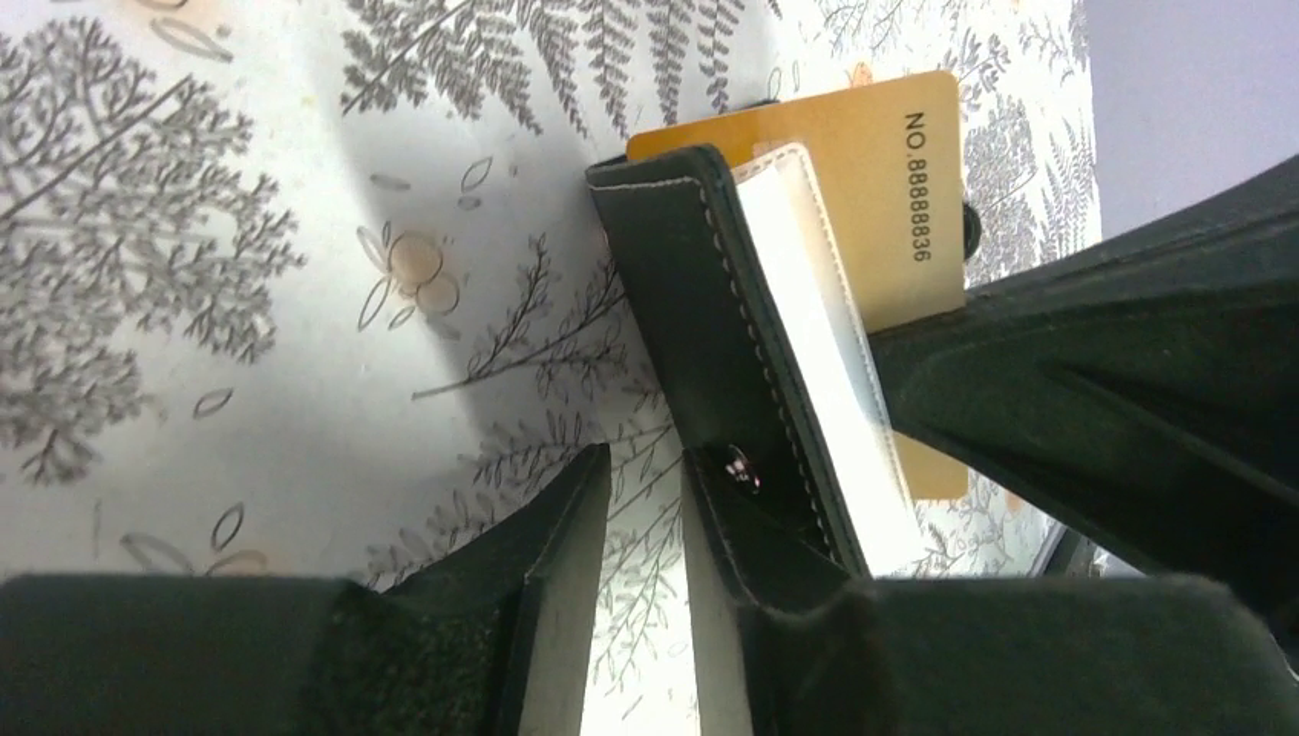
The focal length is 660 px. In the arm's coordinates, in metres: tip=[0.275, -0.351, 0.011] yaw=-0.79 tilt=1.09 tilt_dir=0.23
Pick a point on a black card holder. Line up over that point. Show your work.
Black card holder: pixel (719, 344)
Where the gripper would land: (643, 457)
Error right in the picture ≈ -0.021 m (measured parallel to the ground, though from here the point appears right of the landing spot)
Error up in the picture ≈ 0.025 m
Picture right, in the arm's axes = (cos(yaw), sin(yaw)) = (cos(-0.79), sin(-0.79)) = (0.704, -0.710)
Picture up, in the arm's axes = (-sin(yaw), cos(yaw)) = (0.710, 0.704)
Move = error right × picture right + error up × picture up = -0.021 × (0.704, -0.710) + 0.025 × (0.710, 0.704) = (0.003, 0.033) m
New position = tip + move = (0.275, -0.351) + (0.003, 0.033) = (0.278, -0.318) m
Length of the move = √(0.003² + 0.033²) = 0.033 m
Lined up before moving (within 0.02 m)? 0.033 ≥ 0.02, so no
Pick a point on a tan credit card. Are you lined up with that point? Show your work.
Tan credit card: pixel (876, 131)
Where the gripper would land: (643, 457)
Error right in the picture ≈ -0.007 m (measured parallel to the ground, though from here the point appears right of the landing spot)
Error up in the picture ≈ 0.057 m
Picture right, in the arm's axes = (cos(yaw), sin(yaw)) = (cos(-0.79), sin(-0.79)) = (0.704, -0.710)
Picture up, in the arm's axes = (-sin(yaw), cos(yaw)) = (0.710, 0.704)
Move = error right × picture right + error up × picture up = -0.007 × (0.704, -0.710) + 0.057 × (0.710, 0.704) = (0.036, 0.045) m
New position = tip + move = (0.275, -0.351) + (0.036, 0.045) = (0.311, -0.306) m
Length of the move = √(0.036² + 0.045²) = 0.058 m
Lined up (within 0.02 m)? 0.058 ≥ 0.02, so no
